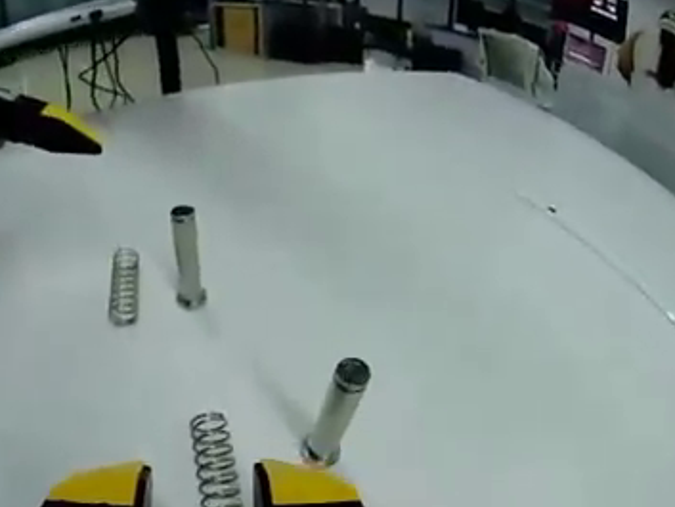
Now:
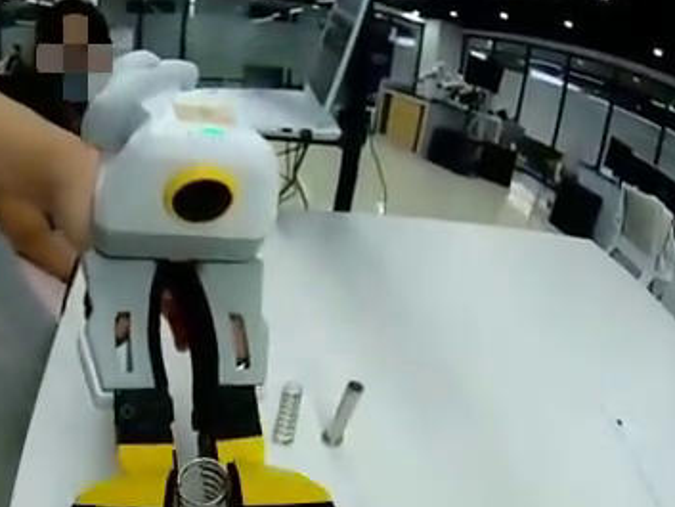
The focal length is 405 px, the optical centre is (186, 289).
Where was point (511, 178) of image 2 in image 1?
[363, 56]
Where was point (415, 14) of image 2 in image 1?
out of view
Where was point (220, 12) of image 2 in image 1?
out of view
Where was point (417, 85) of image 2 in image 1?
out of view
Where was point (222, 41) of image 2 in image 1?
[44, 5]
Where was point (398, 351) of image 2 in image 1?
[255, 191]
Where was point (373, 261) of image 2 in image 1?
[211, 125]
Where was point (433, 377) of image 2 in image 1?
[306, 206]
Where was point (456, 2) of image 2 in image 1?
out of view
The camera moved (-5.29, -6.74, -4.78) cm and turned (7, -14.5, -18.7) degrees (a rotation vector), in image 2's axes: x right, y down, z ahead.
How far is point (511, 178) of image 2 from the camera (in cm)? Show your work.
In image 1: (363, 56)
Lens distortion: too large to triangulate
Depth ≈ 372.9 cm
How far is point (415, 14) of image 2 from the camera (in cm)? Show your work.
In image 1: out of view, so can't triangulate
Depth ≈ 422.6 cm
